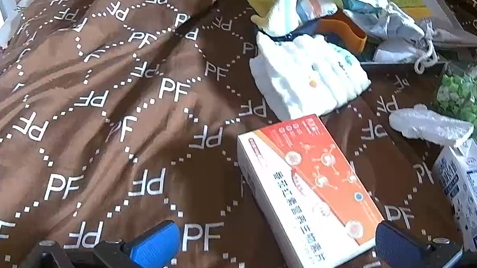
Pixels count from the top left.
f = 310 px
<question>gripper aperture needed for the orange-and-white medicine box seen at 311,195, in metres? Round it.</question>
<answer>0.08 m</answer>
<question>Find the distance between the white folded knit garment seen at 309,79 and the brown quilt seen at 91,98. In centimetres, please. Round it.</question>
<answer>25 cm</answer>
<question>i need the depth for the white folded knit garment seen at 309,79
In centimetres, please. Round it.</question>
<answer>34 cm</answer>
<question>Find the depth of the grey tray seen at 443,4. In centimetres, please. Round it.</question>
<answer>47 cm</answer>
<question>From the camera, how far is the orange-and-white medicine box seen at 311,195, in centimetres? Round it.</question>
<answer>24 cm</answer>
